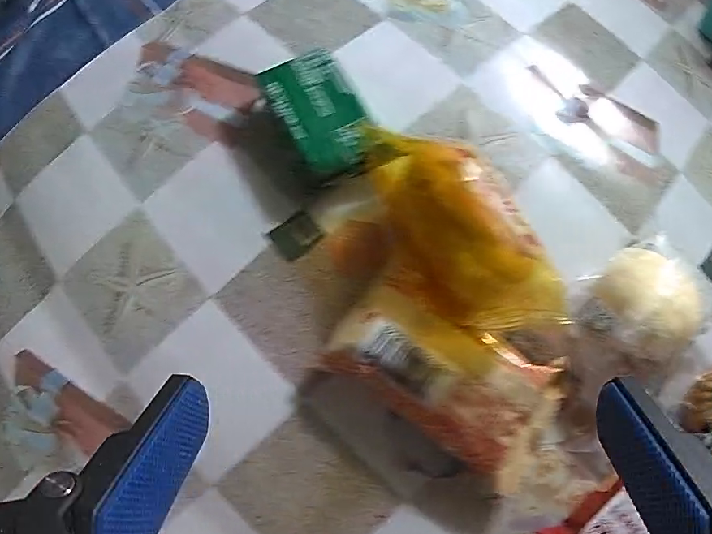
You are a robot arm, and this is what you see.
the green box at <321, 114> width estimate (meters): 0.04
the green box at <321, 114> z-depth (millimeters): 240
